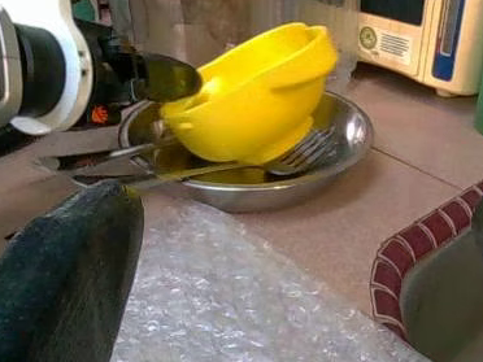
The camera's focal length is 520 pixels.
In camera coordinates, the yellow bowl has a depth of 284 millimetres.
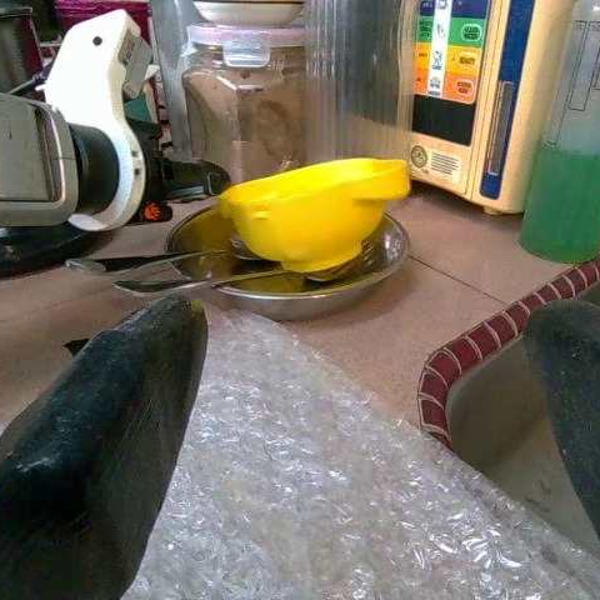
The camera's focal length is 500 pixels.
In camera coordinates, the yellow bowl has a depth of 287 millimetres.
